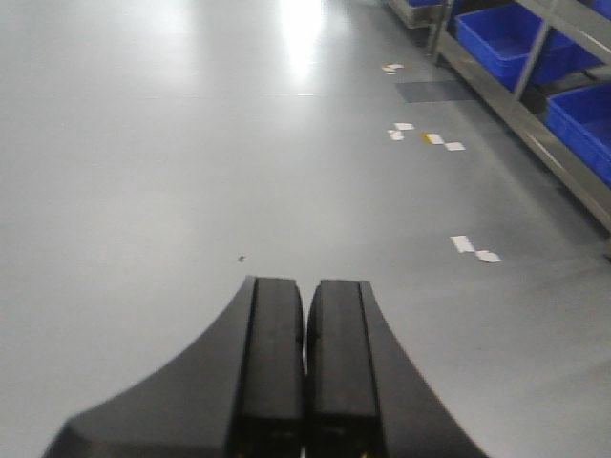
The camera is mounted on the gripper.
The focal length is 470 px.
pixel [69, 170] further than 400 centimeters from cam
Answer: Nope.
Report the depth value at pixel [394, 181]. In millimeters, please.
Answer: 1728 millimeters.
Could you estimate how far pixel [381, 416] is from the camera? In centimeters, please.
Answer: 7.9 centimeters.
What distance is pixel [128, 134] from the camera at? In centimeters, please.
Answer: 185.6 centimeters.
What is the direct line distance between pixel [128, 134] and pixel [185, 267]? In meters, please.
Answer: 0.769 meters.
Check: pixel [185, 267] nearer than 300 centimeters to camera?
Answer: Yep.
